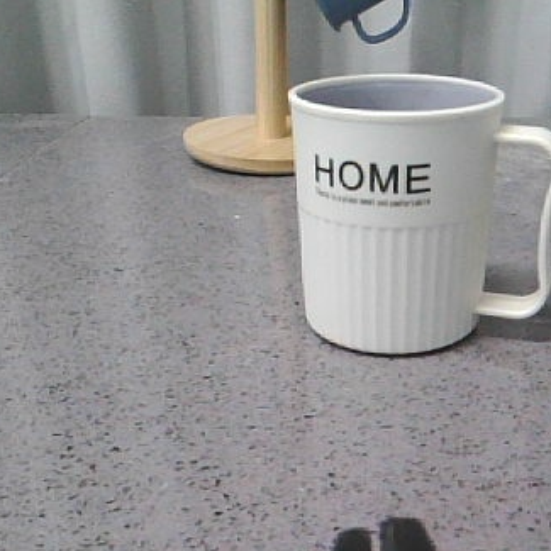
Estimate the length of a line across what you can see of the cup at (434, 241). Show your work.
Actual size ≈ 11.8 cm
Edge pixels: (423, 74), (442, 347)
Size in pixels = √((442 − 423)² + (347 − 74)²) = 274 px
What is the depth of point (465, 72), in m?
0.766
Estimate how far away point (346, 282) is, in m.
0.328
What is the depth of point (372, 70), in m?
0.765
